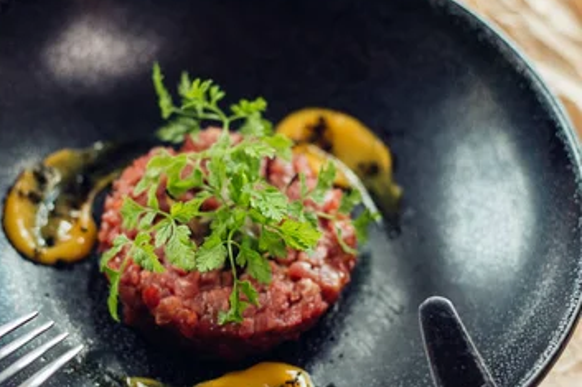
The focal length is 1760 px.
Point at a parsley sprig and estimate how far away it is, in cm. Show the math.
Position in the image: (220, 200)
Opposite edges: (111, 315), (276, 134)
Size in pixels = √((276 − 111)² + (315 − 134)²) = 245 px
Actual size ≈ 8.0 cm
Distance from the camera = focal length × actual size / size in pixels = 1760 × 8.0 / 245 = 57.5 cm
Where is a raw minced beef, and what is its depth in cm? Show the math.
Position in the image: (211, 290)
Opposite edges: (116, 264), (350, 274)
Size in pixels = √((350 − 116)² + (274 − 264)²) = 234 px
Actual size ≈ 7.7 cm
Distance from the camera = focal length × actual size / size in pixels = 1760 × 7.7 / 234 = 57.9 cm
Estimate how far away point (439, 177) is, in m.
0.636
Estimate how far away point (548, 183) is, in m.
0.596
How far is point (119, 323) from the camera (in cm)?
59.0
